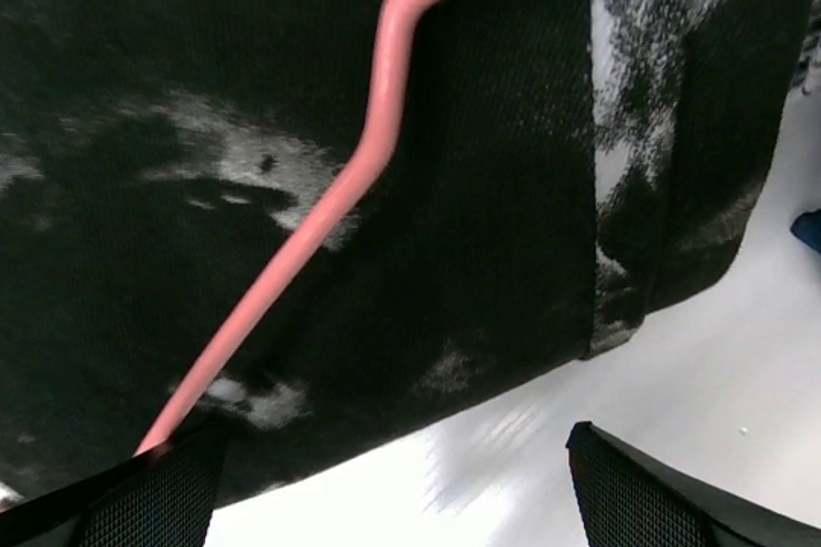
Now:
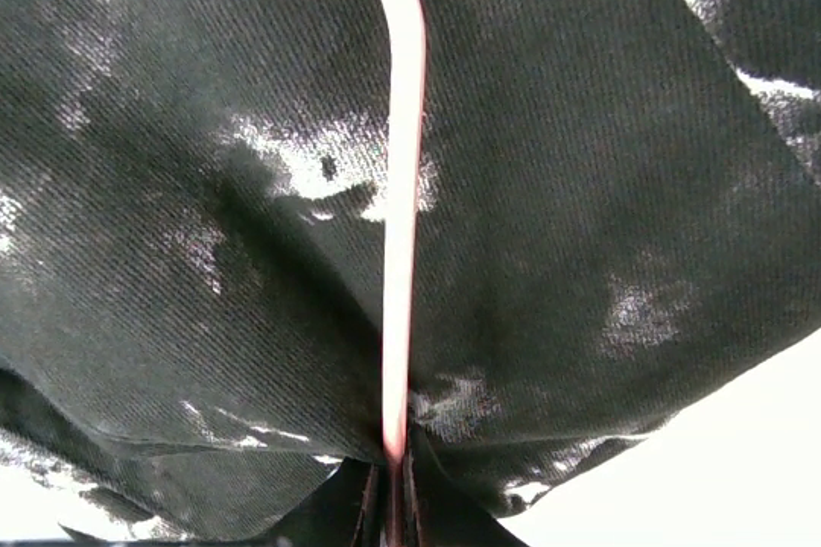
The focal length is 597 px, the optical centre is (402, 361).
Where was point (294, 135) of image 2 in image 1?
moved
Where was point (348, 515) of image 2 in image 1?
on the gripper
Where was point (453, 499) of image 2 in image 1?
on the gripper
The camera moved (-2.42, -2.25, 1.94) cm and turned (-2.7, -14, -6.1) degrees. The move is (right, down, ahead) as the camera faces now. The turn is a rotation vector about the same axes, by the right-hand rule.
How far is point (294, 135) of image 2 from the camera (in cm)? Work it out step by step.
In image 1: it moved, so can't triangulate
Estimated depth ≈ 9.8 cm
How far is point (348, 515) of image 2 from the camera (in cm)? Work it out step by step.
In image 1: it moves with the camera, so can't triangulate
Estimated depth ≈ 8.8 cm
